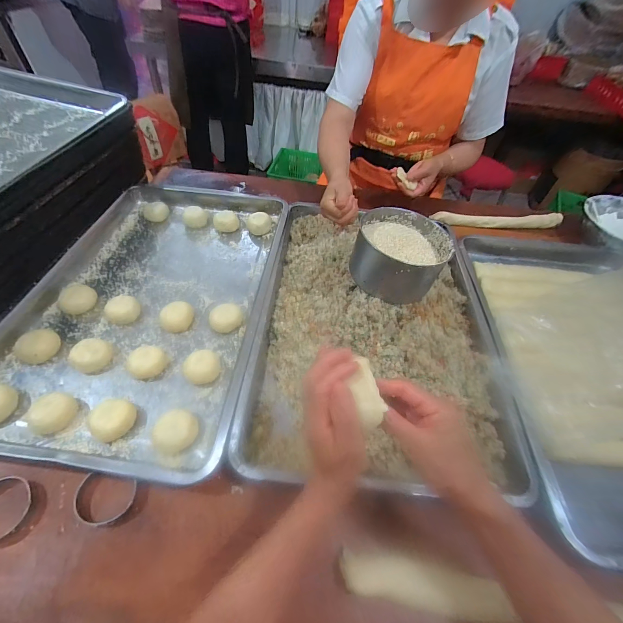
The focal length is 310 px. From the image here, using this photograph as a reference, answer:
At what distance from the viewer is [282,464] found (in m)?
0.397

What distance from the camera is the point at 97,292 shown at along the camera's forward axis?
0.572 meters

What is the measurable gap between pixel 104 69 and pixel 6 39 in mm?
541

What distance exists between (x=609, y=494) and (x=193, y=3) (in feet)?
6.606

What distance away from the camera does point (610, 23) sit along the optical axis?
1.729 metres

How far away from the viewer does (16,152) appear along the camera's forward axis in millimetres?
599

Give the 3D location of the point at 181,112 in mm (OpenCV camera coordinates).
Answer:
(-716, -1101, 1694)

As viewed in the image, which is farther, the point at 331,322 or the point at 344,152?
the point at 344,152

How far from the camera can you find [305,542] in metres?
0.285

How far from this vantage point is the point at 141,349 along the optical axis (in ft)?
1.556

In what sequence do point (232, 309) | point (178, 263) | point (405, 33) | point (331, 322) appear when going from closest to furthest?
1. point (331, 322)
2. point (232, 309)
3. point (178, 263)
4. point (405, 33)

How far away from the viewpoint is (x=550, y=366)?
483 mm

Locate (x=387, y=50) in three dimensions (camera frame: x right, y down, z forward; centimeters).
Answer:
(18.1, -61.9, 72.9)

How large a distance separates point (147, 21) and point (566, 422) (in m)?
2.447

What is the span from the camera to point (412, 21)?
0.688 m

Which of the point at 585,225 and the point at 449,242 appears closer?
the point at 449,242

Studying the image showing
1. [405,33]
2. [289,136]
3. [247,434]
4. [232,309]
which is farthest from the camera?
[289,136]

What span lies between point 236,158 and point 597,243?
1749 millimetres

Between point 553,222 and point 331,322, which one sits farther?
point 553,222

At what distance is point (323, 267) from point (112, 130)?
0.599m

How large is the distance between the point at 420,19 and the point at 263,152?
1.515 meters

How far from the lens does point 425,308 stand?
48.5 centimetres

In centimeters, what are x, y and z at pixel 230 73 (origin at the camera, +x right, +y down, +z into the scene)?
(-40.6, -118.9, 153.1)
